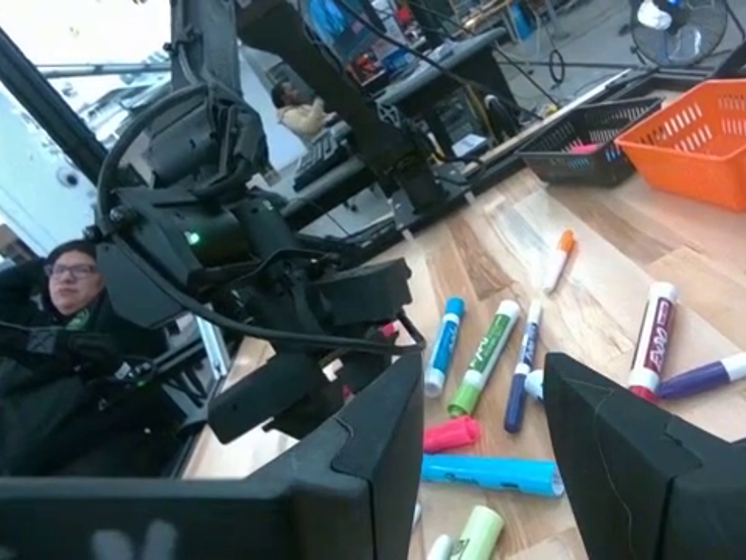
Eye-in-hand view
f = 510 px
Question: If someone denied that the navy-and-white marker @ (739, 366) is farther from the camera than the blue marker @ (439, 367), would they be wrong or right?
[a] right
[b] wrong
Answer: [a] right

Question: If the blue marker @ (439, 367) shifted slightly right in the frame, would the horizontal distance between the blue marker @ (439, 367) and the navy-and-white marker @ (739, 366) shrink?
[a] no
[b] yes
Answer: [b] yes

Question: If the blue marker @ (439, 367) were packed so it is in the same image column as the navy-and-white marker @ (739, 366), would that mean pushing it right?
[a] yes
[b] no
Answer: [a] yes

